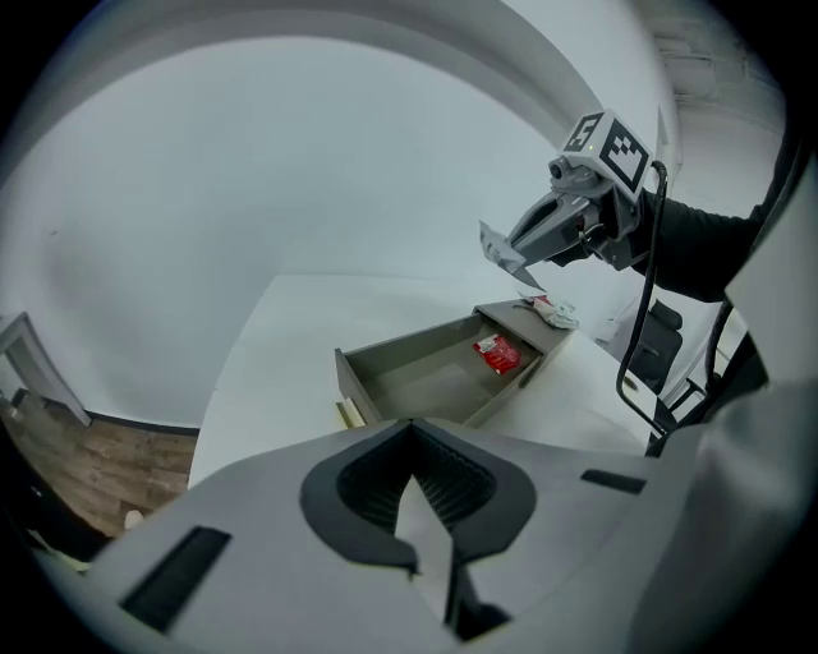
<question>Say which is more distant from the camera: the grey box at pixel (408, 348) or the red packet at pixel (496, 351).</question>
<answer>the red packet</answer>
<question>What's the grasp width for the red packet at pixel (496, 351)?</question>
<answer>6.0 cm</answer>
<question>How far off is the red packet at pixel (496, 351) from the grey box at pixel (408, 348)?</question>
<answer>13.4 cm</answer>
